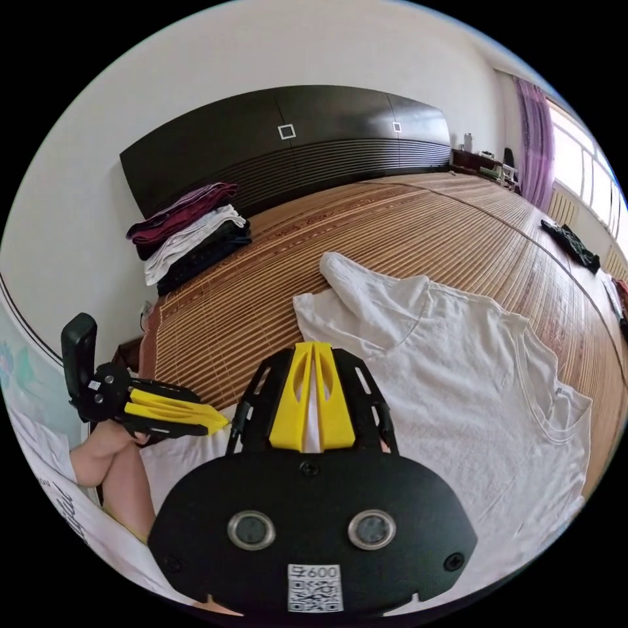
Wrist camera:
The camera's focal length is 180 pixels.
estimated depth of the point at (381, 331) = 11.8 in.
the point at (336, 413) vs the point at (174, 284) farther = The point at (174, 284).
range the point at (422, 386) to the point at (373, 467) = 9.5 in.
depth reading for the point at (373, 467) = 1.7 in.
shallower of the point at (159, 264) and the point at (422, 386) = The point at (422, 386).
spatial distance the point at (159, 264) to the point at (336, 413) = 29.9 in.
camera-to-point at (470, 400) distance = 7.6 in.
